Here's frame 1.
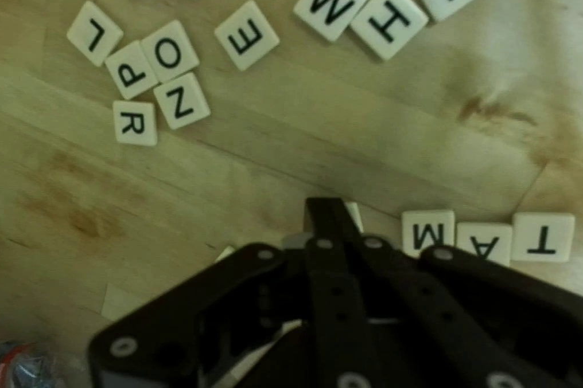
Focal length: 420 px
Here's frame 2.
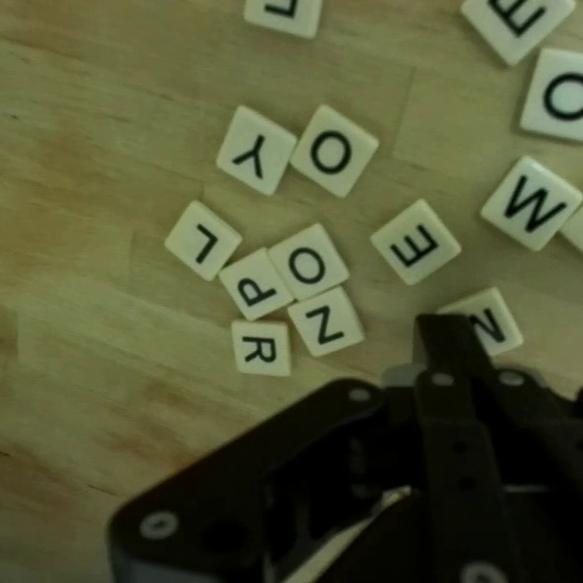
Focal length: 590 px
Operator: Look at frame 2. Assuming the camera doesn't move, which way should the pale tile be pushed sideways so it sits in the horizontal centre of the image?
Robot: left
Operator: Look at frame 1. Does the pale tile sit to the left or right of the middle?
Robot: left
